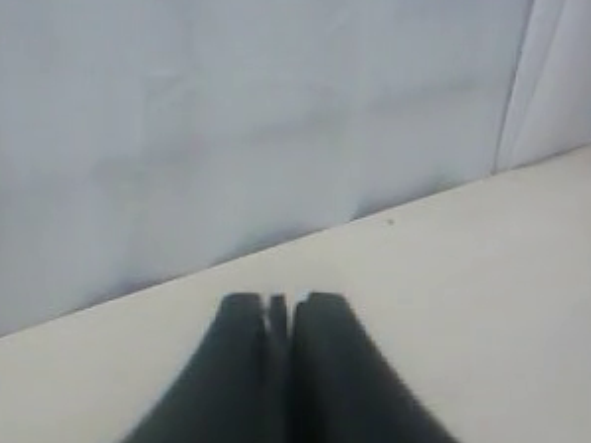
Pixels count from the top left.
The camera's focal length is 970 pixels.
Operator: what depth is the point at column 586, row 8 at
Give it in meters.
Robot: about 1.018 m
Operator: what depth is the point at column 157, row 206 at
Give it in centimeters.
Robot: about 75.8 cm
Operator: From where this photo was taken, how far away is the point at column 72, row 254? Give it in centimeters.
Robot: about 72.8 cm
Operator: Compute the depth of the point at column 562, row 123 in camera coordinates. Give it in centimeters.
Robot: about 108.8 cm
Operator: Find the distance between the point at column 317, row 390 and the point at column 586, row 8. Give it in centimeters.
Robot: about 100.3 cm
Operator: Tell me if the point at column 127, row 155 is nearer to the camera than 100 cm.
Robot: yes
